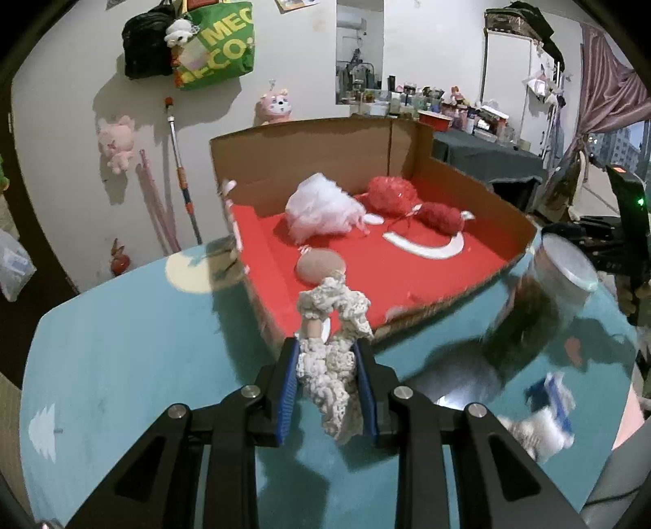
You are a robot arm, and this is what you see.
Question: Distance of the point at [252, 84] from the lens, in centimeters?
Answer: 83.7 cm

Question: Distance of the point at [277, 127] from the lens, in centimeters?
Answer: 28.0 cm

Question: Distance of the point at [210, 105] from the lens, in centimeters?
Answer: 82.2 cm

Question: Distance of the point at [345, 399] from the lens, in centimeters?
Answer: 9.6 cm

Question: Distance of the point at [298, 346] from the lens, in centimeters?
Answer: 11.2 cm

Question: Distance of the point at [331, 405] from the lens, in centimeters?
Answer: 9.5 cm

